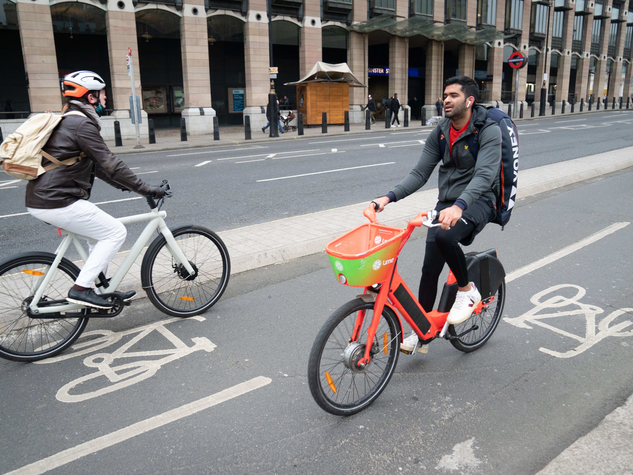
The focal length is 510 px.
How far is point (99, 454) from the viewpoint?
2704 millimetres

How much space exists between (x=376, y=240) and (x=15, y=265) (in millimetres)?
2606

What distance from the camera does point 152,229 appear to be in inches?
167

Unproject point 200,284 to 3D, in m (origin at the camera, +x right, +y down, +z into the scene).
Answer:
(-1.08, 0.44, 4.73)

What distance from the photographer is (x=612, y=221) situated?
745 cm

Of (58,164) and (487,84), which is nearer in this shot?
(58,164)

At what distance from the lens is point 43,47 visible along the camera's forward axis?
22497 millimetres

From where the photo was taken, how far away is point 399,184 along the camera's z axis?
3.29m

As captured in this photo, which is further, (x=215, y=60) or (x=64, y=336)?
(x=215, y=60)

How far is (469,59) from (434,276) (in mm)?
43343

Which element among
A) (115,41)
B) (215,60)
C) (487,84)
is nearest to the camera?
(115,41)

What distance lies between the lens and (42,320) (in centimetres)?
393

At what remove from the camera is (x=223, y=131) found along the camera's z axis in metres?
29.4

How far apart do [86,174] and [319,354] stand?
2.28 metres

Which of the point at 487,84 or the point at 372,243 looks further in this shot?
the point at 487,84

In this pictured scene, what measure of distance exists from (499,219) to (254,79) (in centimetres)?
2771

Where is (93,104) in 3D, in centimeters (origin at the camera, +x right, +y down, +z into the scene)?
(-167, -100, 378)

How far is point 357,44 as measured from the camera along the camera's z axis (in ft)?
113

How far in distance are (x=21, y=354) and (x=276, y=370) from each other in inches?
73.5

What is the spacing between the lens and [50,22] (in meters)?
22.6

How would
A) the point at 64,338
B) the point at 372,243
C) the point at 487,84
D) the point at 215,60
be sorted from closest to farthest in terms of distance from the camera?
the point at 372,243 → the point at 64,338 → the point at 215,60 → the point at 487,84

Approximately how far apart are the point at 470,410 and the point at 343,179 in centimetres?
875

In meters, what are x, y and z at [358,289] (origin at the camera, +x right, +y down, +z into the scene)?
(0.43, 0.53, 5.16)
